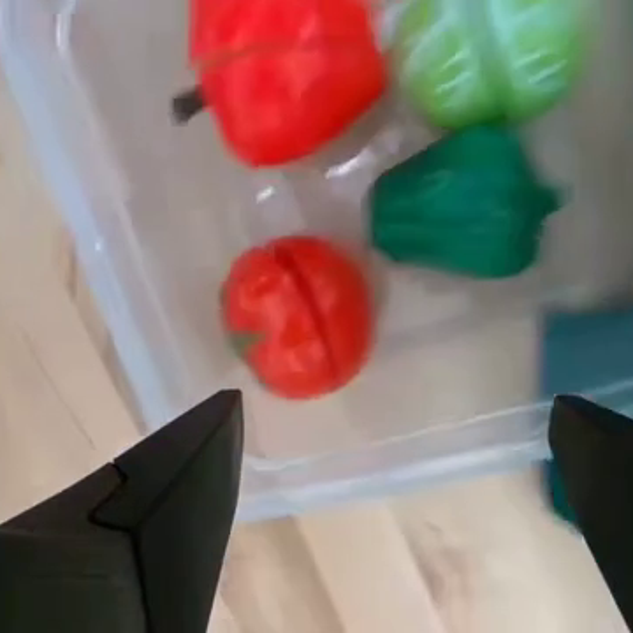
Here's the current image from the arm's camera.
Q: The arm sets a ruler down so it separates the red pepper @ (x=285, y=58) from the green pepper @ (x=461, y=203). Which side of the ruler is the green pepper @ (x=461, y=203) on in the image, left or right?
A: right
Q: Which side of the red tomato @ (x=298, y=315), right or left in the camera view, faces away from the green pepper @ (x=461, y=203)?
A: left
